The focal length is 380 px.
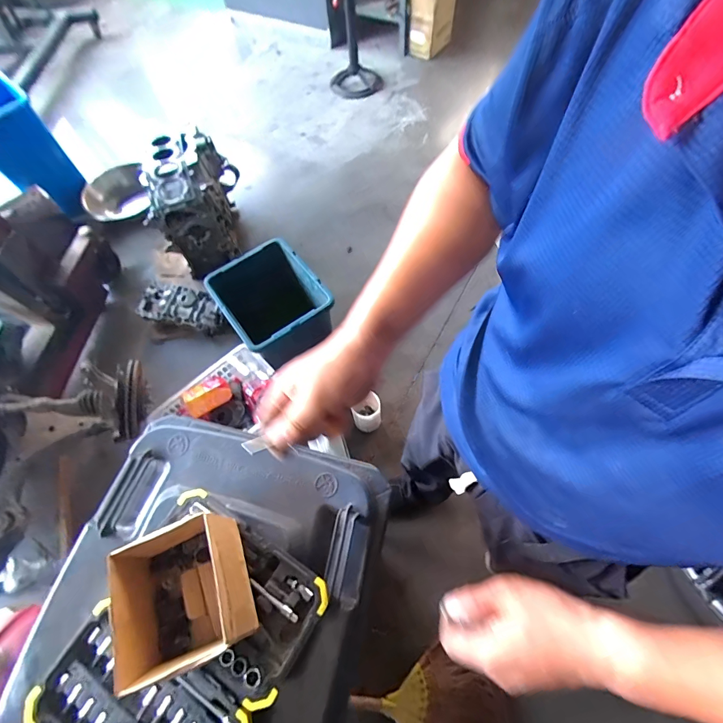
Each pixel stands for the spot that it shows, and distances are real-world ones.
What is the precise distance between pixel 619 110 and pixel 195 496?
616mm

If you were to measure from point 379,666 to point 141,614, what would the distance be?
0.89 metres

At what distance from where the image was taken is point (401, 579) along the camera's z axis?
114.7 cm

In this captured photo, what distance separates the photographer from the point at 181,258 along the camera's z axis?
1688 millimetres

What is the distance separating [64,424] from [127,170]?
1.54 m

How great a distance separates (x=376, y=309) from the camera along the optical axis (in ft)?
1.18

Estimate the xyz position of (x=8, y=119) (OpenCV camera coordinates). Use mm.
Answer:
(-1744, -1194, 1858)

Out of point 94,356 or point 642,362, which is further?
point 94,356

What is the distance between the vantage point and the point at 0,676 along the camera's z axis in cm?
72.1

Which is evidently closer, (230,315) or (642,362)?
(642,362)

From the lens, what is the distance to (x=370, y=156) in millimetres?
2114

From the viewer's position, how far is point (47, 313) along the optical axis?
156.5cm

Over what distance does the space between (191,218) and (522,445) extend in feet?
5.33

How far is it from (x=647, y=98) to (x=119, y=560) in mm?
593

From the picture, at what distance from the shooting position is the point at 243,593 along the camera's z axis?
0.45m

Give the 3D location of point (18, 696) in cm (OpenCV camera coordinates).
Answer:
(-45.5, 44.5, 50.0)

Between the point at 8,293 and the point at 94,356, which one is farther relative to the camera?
the point at 94,356

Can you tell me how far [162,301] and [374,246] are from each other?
1.02 m

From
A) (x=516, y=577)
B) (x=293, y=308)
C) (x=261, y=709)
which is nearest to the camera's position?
(x=516, y=577)

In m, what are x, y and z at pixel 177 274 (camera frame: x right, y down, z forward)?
(-0.890, -0.420, 1.818)

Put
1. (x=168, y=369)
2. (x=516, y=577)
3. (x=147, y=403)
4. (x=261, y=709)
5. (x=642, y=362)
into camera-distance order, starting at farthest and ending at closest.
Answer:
1. (x=168, y=369)
2. (x=147, y=403)
3. (x=261, y=709)
4. (x=516, y=577)
5. (x=642, y=362)

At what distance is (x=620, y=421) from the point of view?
0.23 m

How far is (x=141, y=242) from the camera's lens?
196.4cm
